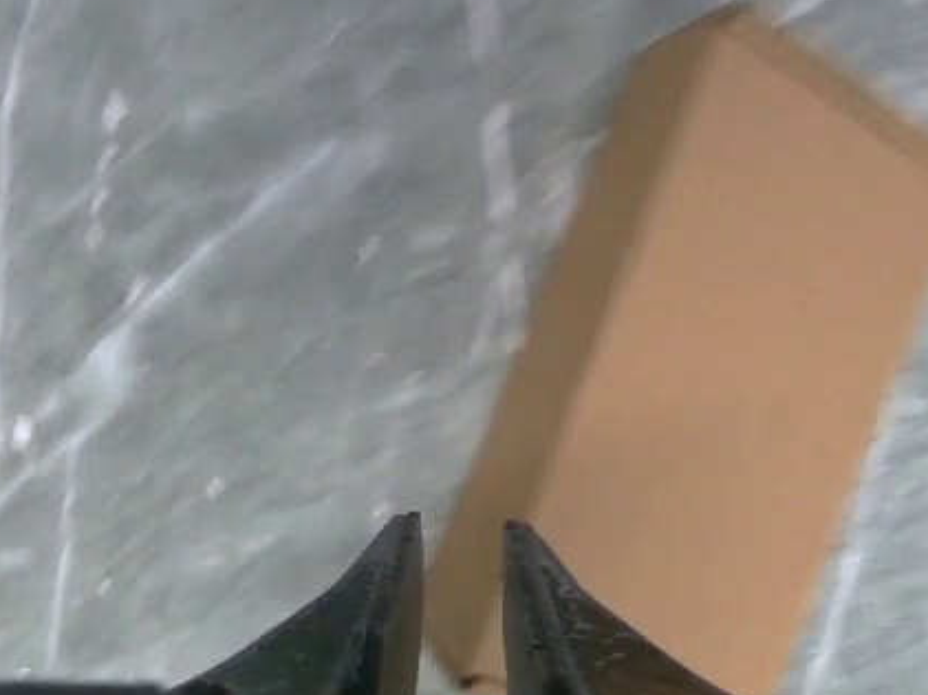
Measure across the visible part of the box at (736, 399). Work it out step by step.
Physical span ≈ 10.0 cm
Opposite edges: (531, 318), (865, 450)
Span in pixels = √((865 - 531)² + (450 - 318)²) = 359 px
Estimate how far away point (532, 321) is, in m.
0.256
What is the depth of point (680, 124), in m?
0.207
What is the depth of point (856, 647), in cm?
31.8
